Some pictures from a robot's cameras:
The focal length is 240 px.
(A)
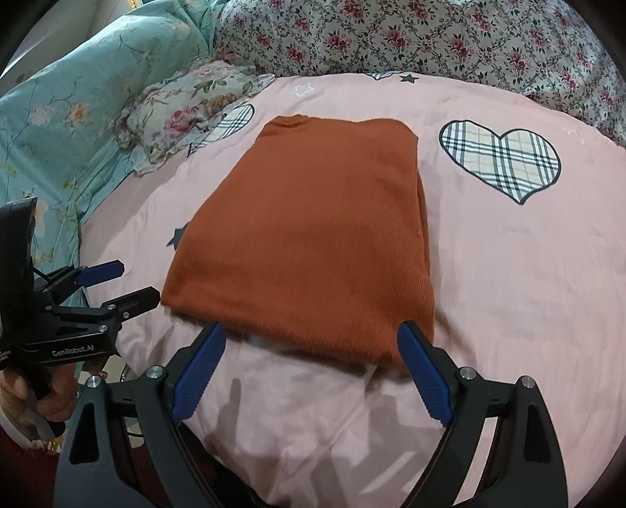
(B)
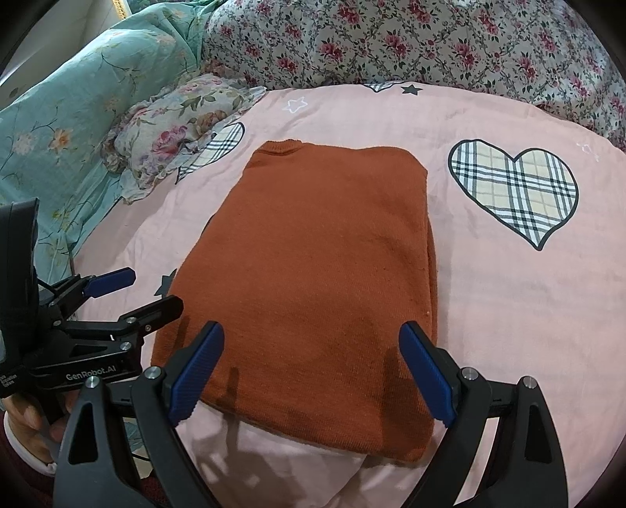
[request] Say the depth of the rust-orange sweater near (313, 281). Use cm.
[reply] 17.7
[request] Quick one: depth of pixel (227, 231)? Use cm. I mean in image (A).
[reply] 20.9
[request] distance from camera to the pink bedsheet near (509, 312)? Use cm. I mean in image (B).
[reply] 14.7
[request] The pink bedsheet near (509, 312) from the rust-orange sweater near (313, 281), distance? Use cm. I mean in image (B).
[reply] 16.9
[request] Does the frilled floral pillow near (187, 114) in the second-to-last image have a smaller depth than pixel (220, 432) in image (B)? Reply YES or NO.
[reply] NO
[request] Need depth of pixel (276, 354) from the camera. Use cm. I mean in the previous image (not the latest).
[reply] 17.2
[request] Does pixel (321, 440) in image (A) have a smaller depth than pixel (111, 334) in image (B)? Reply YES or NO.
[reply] NO
